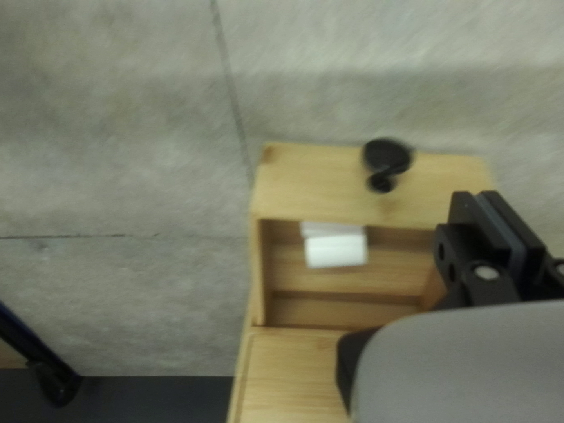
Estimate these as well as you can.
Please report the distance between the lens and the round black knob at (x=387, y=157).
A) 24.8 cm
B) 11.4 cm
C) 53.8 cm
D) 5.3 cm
A) 24.8 cm
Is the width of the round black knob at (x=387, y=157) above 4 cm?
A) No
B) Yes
A) No
